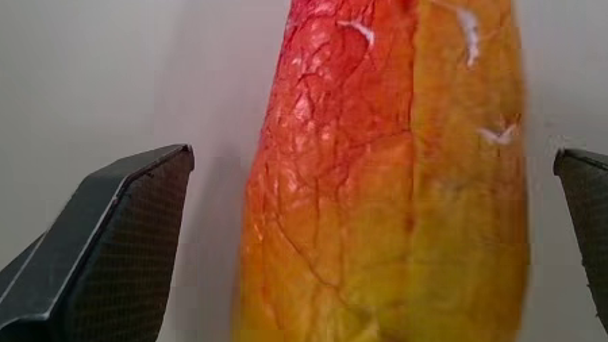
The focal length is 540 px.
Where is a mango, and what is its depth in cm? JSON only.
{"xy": [388, 175], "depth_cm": 6.8}
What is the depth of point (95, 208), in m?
0.068
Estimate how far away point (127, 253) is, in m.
0.069
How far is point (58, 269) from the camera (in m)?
0.061
